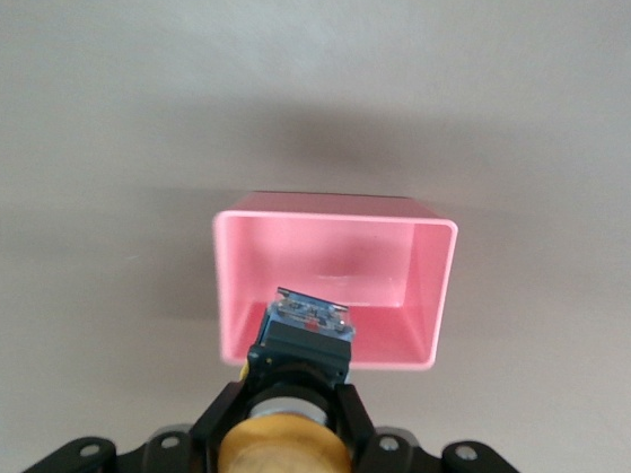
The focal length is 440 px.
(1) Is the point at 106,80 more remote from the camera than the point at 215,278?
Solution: No.
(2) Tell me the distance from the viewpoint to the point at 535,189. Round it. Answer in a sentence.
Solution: It's about 0.32 m away.
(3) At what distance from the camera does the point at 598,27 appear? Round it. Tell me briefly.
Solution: Looks like 0.29 m.
